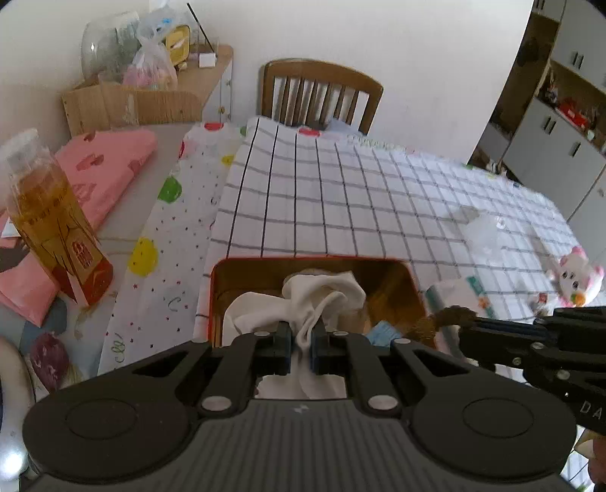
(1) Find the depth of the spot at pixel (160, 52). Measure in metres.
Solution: 0.463 metres.
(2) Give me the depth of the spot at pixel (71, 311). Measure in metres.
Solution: 0.231 metres.
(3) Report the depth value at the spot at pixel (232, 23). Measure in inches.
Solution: 30.8 inches.
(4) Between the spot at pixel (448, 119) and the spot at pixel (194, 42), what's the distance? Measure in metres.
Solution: 1.183 metres.
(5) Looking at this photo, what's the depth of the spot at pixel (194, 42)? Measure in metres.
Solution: 0.742 metres.
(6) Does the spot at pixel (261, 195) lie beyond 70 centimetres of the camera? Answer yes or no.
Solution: No.
